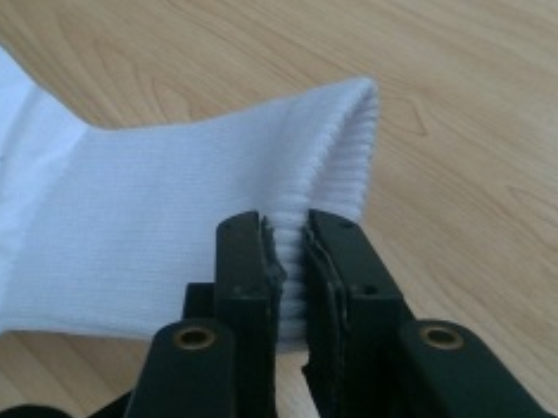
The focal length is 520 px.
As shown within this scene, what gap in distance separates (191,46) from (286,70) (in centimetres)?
4.7

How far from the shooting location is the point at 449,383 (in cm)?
6.2

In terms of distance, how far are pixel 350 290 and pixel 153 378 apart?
31 mm

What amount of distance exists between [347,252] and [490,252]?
0.12 metres

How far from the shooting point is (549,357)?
0.17m

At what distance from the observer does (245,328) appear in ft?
0.24

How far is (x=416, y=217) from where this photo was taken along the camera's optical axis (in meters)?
0.20

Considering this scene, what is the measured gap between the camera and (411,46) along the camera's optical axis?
240mm

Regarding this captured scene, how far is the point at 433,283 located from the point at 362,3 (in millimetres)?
144

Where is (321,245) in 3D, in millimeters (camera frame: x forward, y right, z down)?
(92, 7, 7)

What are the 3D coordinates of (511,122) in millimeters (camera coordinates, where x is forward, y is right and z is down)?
(218, 94, -35)

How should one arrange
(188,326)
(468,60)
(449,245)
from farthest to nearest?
(468,60)
(449,245)
(188,326)

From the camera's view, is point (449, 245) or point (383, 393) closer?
point (383, 393)

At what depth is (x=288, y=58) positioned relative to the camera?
0.24m

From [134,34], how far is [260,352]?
0.21 metres

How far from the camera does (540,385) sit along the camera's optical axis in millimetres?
166

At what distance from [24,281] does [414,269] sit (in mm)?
129

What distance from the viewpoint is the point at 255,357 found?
0.07 metres

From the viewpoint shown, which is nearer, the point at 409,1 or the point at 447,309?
the point at 447,309

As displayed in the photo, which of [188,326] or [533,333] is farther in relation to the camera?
[533,333]

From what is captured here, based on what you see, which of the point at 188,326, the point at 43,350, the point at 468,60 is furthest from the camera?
the point at 468,60

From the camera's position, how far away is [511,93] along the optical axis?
22.6 cm

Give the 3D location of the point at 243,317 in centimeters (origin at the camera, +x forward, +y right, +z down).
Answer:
(7.3, -0.5, 1.6)
